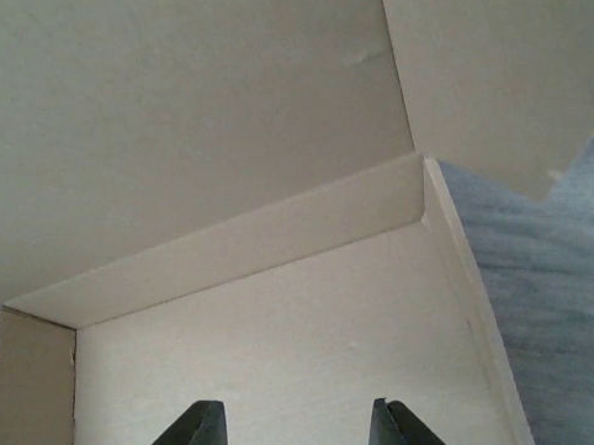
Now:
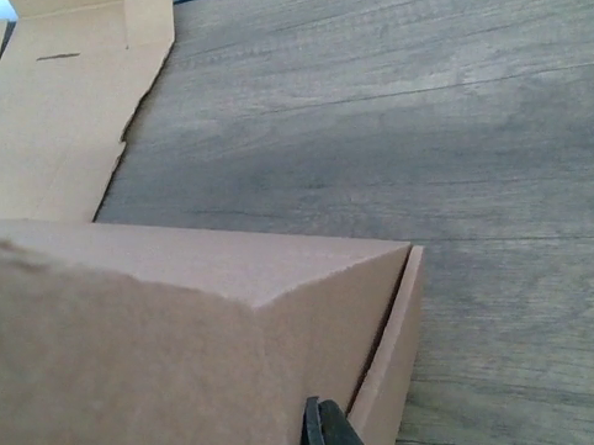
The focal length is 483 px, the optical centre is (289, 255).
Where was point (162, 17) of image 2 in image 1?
out of view
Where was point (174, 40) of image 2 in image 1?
out of view
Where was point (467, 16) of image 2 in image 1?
out of view
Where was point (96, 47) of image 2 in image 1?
out of view
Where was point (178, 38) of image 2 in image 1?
out of view
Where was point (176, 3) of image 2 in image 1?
out of view
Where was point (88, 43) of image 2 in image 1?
out of view
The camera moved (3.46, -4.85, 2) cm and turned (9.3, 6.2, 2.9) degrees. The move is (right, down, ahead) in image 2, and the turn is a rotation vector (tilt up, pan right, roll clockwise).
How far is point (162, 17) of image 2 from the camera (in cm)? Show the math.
In image 1: out of view, so can't triangulate
Estimated depth ≈ 45.1 cm
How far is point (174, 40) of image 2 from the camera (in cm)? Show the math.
In image 1: out of view, so can't triangulate
Estimated depth ≈ 44.8 cm
